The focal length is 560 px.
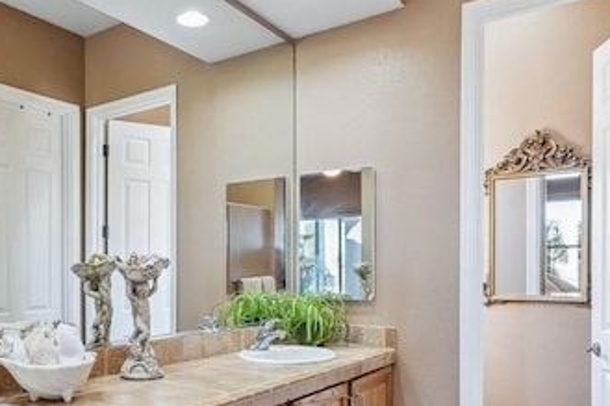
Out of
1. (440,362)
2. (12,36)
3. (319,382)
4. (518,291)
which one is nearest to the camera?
(12,36)

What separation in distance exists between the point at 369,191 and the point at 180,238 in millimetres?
945

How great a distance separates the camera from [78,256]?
5.85 ft

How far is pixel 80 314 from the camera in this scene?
5.78 feet

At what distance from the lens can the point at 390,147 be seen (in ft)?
9.01

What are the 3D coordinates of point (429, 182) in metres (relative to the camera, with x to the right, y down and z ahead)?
(0.53, -0.07, 2.64)

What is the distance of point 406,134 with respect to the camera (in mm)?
2713

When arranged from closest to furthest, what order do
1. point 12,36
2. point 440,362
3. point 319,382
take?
point 12,36, point 319,382, point 440,362

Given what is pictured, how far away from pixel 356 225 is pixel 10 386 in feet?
5.78

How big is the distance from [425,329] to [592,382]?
3.10 ft

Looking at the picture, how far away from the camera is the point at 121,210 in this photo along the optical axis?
202cm

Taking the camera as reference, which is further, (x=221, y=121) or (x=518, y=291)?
(x=518, y=291)

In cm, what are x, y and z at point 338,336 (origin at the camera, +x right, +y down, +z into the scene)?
(15, 66, 273)

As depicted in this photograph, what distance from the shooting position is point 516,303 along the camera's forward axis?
3.30m

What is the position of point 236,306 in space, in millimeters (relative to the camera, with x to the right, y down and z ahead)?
(-334, 501, 2633)

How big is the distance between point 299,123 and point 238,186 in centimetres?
51

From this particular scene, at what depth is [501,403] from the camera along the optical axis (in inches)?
129

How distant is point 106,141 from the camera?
1954mm

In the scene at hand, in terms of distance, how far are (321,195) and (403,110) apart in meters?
0.55

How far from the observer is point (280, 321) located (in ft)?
8.74

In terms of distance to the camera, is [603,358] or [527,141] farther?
[527,141]

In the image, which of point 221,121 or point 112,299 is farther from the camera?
point 221,121

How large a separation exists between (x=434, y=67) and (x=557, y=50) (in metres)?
1.04
